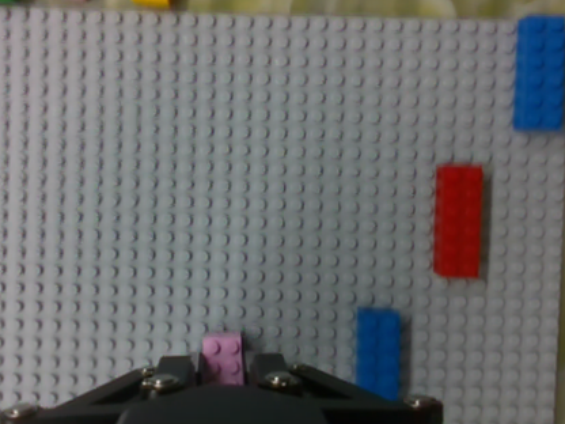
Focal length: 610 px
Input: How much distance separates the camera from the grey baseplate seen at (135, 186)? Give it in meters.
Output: 0.255
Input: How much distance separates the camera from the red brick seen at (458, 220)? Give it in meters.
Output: 0.257
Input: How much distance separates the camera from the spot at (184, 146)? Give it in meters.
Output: 0.256
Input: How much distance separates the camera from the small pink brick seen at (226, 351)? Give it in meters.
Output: 0.246
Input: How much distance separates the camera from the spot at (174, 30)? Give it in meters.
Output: 0.256
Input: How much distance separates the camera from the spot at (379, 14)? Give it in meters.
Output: 0.263
